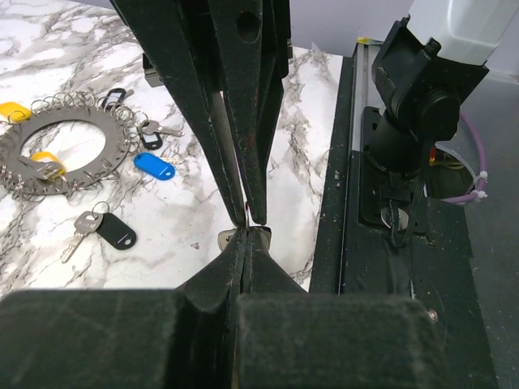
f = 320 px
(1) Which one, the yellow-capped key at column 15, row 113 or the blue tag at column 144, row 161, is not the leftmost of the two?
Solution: the blue tag
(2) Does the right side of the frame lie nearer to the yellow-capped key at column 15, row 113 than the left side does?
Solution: no
